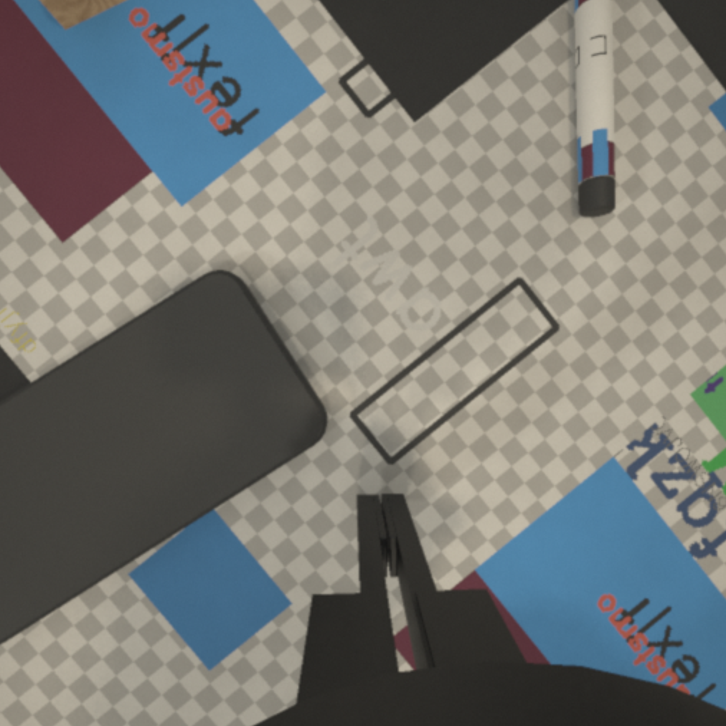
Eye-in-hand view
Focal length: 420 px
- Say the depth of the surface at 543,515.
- 0.173 m or so.
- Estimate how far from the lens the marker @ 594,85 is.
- Maybe 0.156 m.
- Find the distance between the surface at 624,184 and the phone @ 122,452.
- It comes to 0.221 m.
